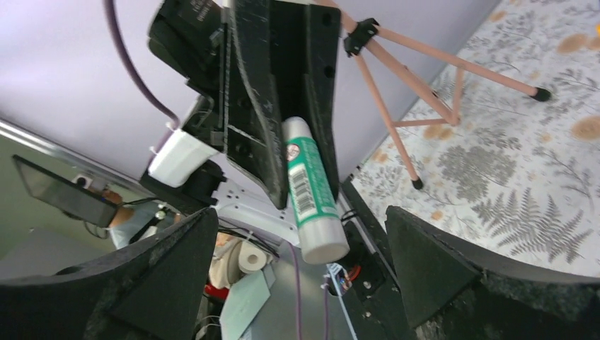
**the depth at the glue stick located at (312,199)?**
The depth is 5 inches.

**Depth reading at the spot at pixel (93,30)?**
I'd estimate 25 inches.

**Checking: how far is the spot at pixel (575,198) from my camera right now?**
Roughly 16 inches.

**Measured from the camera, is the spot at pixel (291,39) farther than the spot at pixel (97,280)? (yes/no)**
yes

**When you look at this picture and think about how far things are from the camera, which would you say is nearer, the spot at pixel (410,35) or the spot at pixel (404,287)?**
The spot at pixel (404,287) is closest.

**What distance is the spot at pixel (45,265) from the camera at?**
Estimated at 85 inches.

